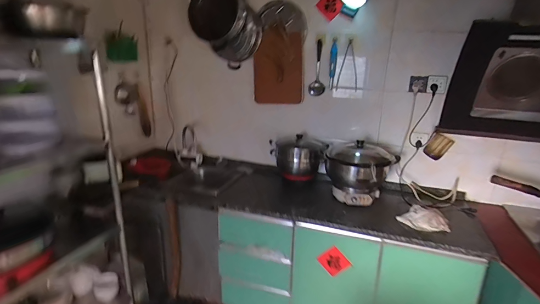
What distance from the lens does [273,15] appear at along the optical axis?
1.81 meters

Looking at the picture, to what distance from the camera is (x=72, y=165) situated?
59.45 inches

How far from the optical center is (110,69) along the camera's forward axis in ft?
6.01

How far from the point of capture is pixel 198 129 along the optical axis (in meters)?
2.18

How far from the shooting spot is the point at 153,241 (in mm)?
1840

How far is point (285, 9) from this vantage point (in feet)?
5.86

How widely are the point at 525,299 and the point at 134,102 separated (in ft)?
7.71

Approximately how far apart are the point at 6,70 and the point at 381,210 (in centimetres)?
179.4

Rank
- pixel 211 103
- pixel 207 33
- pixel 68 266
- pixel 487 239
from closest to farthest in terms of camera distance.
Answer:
pixel 487 239 < pixel 68 266 < pixel 207 33 < pixel 211 103

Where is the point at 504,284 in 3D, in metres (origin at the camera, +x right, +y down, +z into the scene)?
(1.010, 0.571, 1.323)

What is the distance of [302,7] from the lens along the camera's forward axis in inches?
70.00

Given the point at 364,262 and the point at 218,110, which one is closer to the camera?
the point at 364,262

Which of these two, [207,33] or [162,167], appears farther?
[162,167]

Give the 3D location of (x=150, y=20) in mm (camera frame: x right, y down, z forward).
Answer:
(-834, -922, 2146)

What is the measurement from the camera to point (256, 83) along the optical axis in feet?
6.30

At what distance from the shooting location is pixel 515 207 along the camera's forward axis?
1672 mm

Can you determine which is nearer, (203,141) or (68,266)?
(68,266)

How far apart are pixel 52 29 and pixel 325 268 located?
1588mm

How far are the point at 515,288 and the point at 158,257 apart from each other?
181.2 cm

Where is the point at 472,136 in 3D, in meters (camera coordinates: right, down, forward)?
(1.120, -0.087, 1.702)

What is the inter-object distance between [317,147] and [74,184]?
128.6 centimetres

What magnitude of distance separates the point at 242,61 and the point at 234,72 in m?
0.09

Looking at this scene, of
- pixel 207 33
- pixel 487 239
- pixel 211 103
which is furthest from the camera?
pixel 211 103
